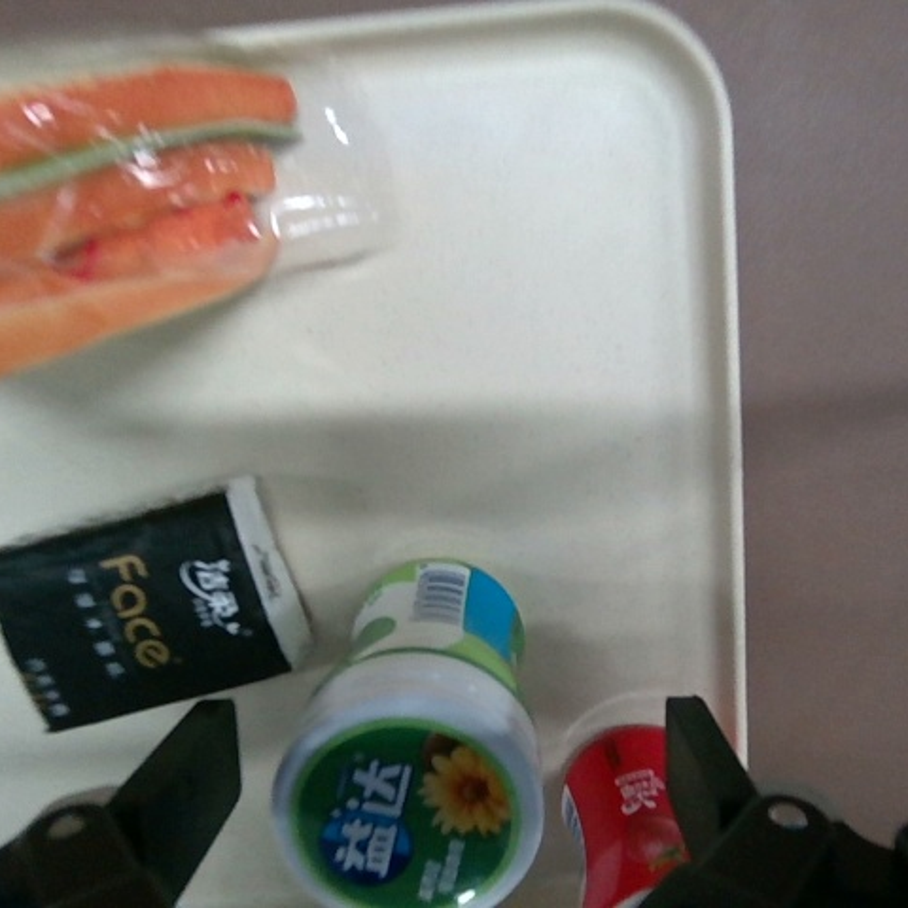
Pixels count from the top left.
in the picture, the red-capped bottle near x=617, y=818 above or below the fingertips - below
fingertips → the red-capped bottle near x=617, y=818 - 7.4 centimetres
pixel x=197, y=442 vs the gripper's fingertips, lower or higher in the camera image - higher
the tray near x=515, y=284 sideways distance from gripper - 1.3 centimetres to the right
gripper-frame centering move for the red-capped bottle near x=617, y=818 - 4.0 centimetres to the right; 5.0 centimetres down
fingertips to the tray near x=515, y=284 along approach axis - 6.0 centimetres
